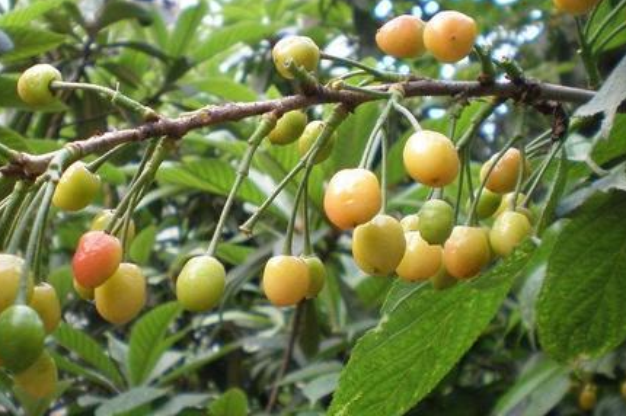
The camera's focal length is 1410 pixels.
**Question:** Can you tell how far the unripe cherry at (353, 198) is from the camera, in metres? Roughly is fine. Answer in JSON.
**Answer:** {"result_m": 0.29}

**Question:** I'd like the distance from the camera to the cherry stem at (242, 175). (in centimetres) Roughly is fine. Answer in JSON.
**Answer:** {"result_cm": 31}

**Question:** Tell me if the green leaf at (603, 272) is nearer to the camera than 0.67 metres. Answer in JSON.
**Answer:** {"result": true}

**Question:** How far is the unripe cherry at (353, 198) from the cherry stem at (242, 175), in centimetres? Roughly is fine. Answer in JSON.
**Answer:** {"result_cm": 3}

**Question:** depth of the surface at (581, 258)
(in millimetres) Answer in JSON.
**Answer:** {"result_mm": 349}

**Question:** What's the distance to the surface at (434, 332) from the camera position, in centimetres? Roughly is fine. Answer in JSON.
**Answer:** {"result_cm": 33}

